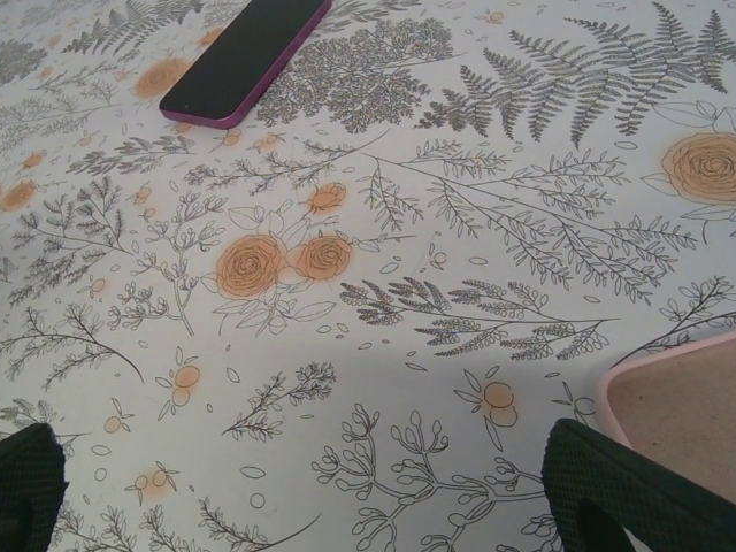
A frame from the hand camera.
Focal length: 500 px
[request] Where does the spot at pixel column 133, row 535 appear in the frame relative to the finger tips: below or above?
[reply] below
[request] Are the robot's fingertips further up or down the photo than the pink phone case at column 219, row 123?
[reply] down
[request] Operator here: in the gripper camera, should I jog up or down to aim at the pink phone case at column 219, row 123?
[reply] up
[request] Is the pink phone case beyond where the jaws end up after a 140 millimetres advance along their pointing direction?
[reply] yes
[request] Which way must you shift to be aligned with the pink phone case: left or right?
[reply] left
